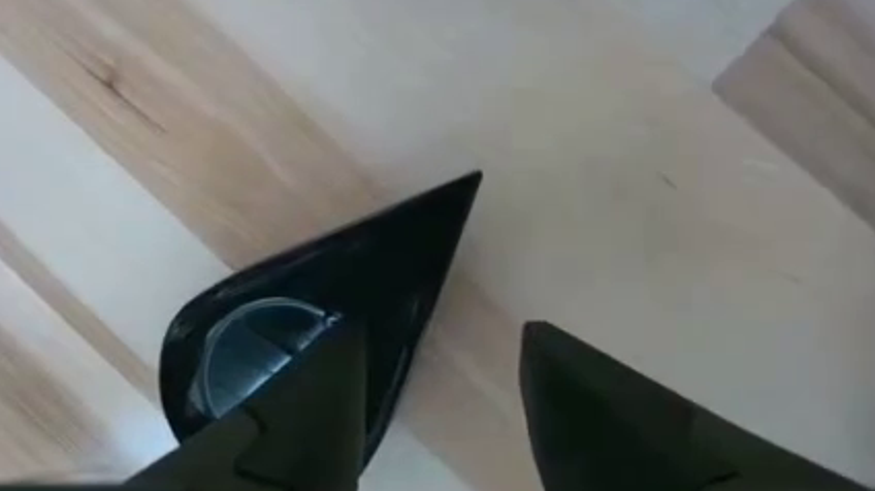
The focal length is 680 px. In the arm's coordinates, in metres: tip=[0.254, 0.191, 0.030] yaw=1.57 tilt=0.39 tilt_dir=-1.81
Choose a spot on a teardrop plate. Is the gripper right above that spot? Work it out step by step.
Teardrop plate: pixel (320, 300)
Spot straight below the gripper: (487, 290)
Gap right in the image: about -0.027 m
Gap up in the image: about 0.000 m
Image right, in the arm's axes = (cos(yaw), sin(yaw)) = (cos(1.57), sin(1.57)) = (0.001, 1.000)
Image up, in the arm's axes = (-sin(yaw), cos(yaw)) = (-1.000, 0.001)
Move = gap right * image right + gap up * image up = -0.027 * (0.001, 1.000) + 0.000 * (-1.000, 0.001) = (0.000, -0.027) m
New position = tip + move = (0.254, 0.191) + (0.000, -0.027) = (0.254, 0.164) m
Length of the move = sqrt(0.000^2 + (-0.027)^2) = 0.027 m
Lined up (within 0.02 m)? 0.027 >= 0.02, so no
